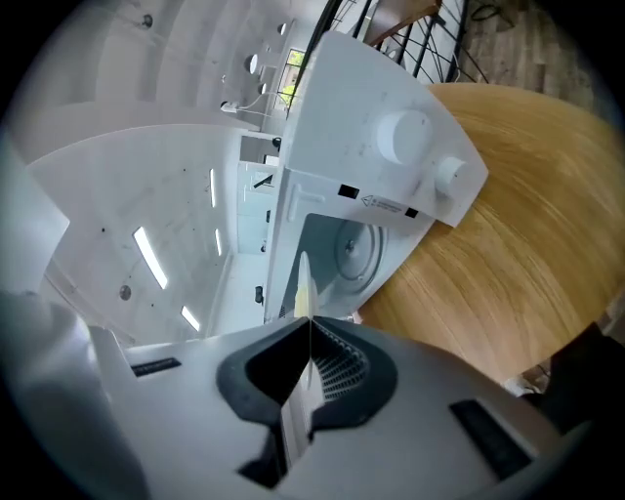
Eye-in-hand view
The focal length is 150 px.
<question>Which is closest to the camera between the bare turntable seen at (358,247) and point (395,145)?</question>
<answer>Going with point (395,145).</answer>
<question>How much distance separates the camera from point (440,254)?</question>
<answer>Around 20.2 centimetres.</answer>
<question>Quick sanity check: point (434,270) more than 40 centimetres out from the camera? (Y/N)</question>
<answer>N</answer>
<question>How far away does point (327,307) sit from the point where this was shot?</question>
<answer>The depth is 39.9 centimetres.</answer>
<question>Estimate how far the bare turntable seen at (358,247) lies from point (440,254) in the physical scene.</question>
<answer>It comes to 18.0 centimetres.</answer>
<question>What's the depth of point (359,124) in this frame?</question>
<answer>Around 7.5 centimetres.</answer>
